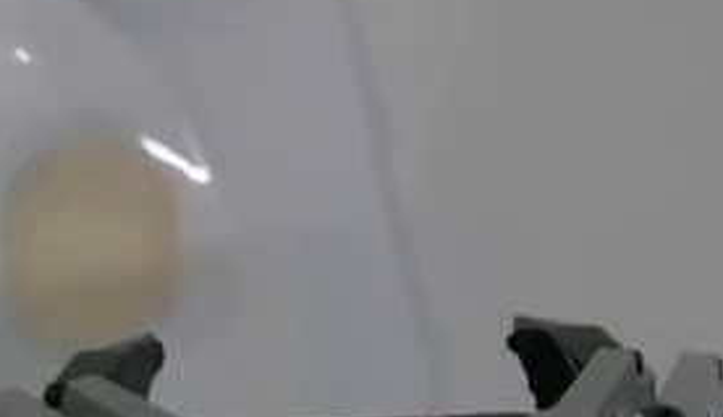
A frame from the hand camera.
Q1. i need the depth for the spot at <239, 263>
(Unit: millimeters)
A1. The camera is 462 millimeters from the spot at <239, 263>.

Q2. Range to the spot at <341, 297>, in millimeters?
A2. 527 millimeters.

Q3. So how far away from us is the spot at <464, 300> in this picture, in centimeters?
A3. 54.9 centimeters or so.

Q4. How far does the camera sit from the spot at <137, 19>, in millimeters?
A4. Roughly 444 millimeters from the viewpoint.

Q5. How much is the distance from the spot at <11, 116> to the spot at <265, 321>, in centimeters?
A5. About 17.7 centimeters.

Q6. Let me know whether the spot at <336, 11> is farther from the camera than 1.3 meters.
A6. Nope.

